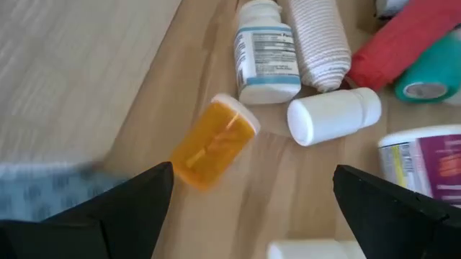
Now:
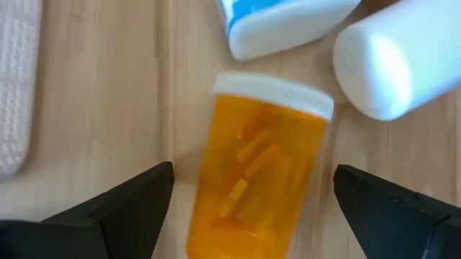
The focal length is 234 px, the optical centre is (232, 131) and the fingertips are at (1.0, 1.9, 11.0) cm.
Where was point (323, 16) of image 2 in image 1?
[283, 93]
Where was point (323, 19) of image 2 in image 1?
[283, 94]
